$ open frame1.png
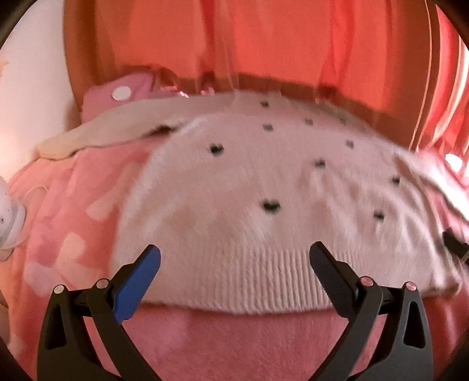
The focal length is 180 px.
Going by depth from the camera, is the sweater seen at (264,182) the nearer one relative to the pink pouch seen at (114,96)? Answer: yes
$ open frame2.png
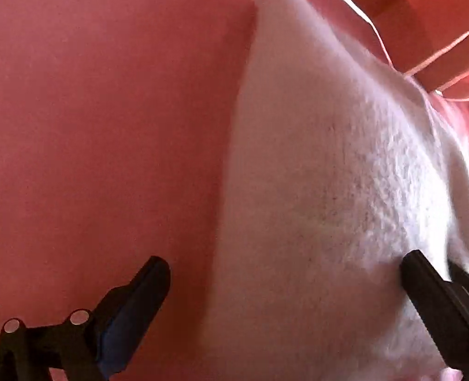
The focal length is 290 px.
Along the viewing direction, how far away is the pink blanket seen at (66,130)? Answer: approximately 116 mm
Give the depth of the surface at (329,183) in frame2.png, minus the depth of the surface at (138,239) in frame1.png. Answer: -32 mm
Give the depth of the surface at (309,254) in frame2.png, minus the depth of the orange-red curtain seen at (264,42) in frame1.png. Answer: -202 mm
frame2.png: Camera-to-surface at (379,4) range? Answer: approximately 344 mm
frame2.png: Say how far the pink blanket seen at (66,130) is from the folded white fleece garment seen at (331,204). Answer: approximately 126 mm
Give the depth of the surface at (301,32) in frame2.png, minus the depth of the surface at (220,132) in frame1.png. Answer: -145 mm
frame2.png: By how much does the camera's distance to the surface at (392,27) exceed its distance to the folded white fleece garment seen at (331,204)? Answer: approximately 225 mm
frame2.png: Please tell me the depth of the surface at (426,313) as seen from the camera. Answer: approximately 86 mm
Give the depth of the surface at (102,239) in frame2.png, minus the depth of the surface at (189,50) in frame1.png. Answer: -216 mm
